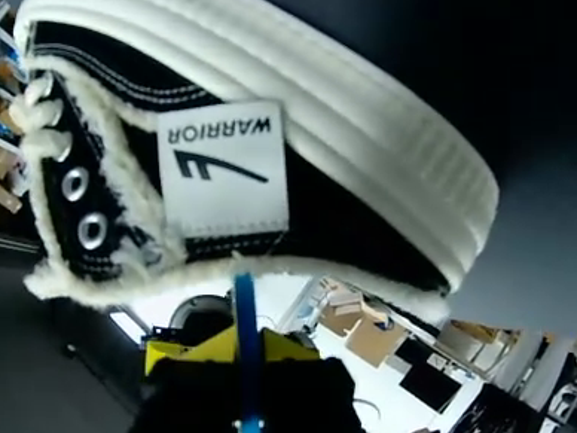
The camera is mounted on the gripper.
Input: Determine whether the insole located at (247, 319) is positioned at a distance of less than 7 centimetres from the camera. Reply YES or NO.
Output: NO
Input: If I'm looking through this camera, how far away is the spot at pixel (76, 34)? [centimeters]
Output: 8.3
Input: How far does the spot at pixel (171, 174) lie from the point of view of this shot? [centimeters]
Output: 7.9
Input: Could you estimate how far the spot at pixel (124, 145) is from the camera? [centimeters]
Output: 8.5
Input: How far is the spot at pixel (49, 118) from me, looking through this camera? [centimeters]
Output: 9.1
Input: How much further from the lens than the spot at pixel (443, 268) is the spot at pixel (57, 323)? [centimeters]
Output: 297.4
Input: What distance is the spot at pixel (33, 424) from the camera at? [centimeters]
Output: 173.6
